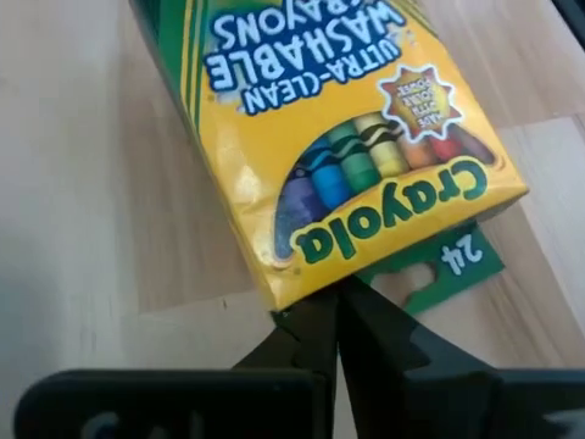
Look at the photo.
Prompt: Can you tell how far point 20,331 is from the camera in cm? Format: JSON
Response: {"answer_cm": 11.3}

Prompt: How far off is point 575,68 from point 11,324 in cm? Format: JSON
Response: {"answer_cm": 21.1}

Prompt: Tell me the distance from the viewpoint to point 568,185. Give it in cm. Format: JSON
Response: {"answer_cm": 12.8}

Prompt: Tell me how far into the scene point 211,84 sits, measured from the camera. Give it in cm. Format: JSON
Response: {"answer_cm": 8.9}

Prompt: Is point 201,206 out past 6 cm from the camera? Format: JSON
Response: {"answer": true}

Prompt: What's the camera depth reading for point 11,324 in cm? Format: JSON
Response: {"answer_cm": 11.4}

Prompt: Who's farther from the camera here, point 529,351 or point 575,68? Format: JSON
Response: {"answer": "point 575,68"}

